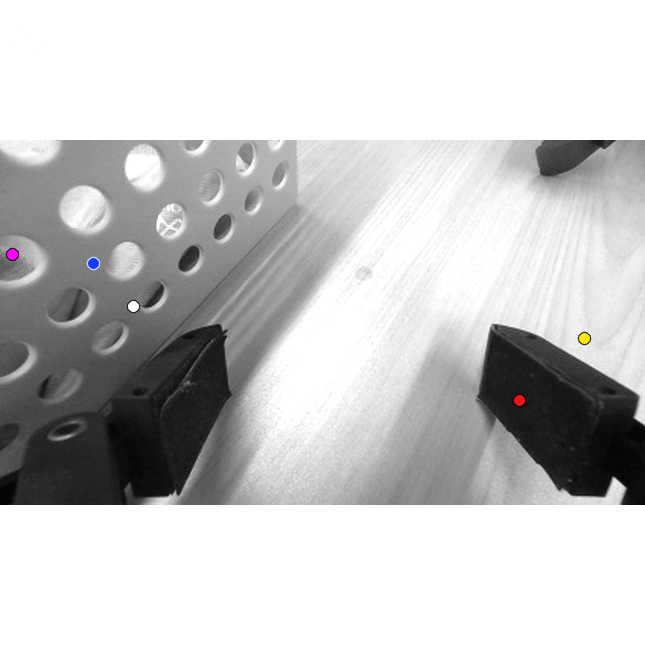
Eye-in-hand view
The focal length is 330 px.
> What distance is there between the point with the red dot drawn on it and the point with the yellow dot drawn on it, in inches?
Around 2.3 inches, point to point.
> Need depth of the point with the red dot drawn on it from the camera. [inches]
I'd say 3.0 inches.
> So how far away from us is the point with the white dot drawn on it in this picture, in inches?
It's roughly 3.4 inches from the lens.
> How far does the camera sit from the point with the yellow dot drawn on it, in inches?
The depth is 4.4 inches.
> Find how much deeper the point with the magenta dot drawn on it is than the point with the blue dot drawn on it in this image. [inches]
1.3 inches.
